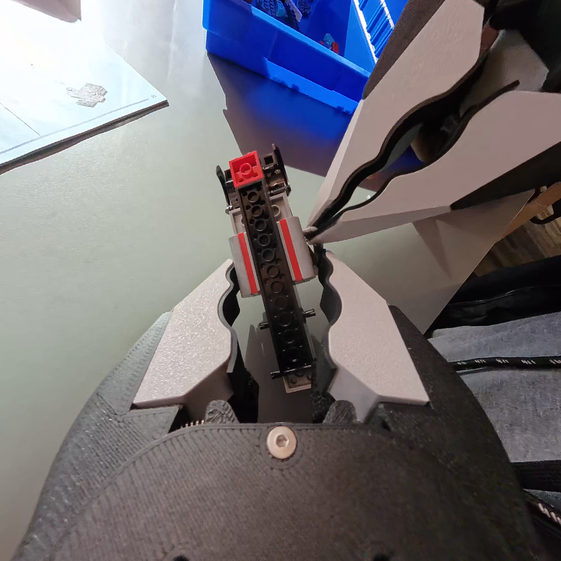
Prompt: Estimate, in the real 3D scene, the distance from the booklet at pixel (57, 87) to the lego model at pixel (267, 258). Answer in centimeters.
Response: 19.1 cm

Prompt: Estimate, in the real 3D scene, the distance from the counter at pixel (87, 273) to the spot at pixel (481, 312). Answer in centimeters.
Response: 33.5 cm

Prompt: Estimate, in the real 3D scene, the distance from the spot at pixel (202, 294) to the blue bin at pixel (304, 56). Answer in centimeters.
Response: 27.0 cm

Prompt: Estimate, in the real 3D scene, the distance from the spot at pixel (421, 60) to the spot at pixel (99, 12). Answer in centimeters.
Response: 26.8 cm

